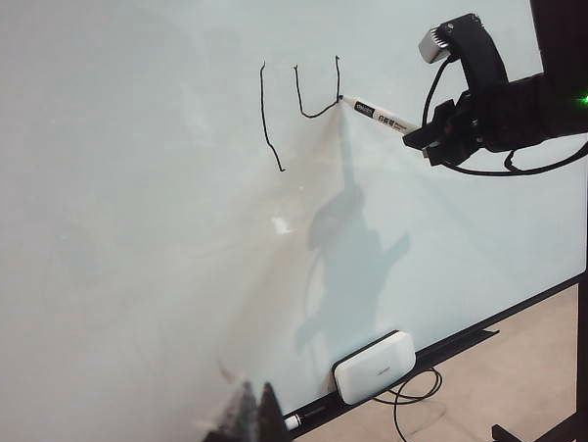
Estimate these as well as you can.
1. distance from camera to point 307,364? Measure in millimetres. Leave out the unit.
611
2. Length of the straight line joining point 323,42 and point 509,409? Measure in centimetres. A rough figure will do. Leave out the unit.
138
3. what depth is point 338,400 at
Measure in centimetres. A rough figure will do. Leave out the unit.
62
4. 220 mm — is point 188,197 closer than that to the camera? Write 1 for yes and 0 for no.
0
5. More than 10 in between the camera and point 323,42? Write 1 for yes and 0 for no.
1
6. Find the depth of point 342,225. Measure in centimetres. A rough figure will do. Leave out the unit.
59
